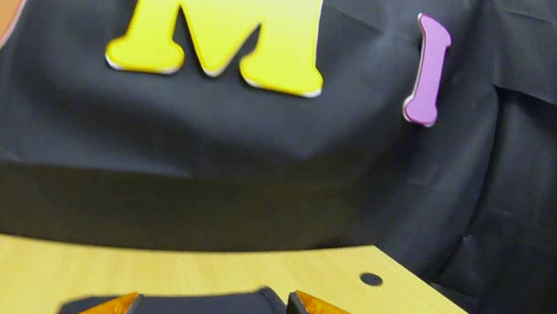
Compute the depth of the wooden table located at <2, 287> in camera coordinates. Answer in a sentence. -> The camera sees the wooden table located at <2, 287> at a depth of 0.225 metres.
The point at <454, 141> nearer to the lens than the point at <204, 134>? True or false? -> False.
Determine whether the point at <9, 189> or the point at <80, 240> is closer to the camera. Answer in a sentence. -> Of the two, the point at <9, 189> and the point at <80, 240>, the one nearest the camera is the point at <9, 189>.
the depth at the point at <41, 37>? Answer in a sentence. -> In camera coordinates, the point at <41, 37> has a depth of 0.266 metres.
Find the depth of the point at <23, 69>. Answer in a sentence. -> Along the camera's viewing axis, the point at <23, 69> is 0.264 metres out.
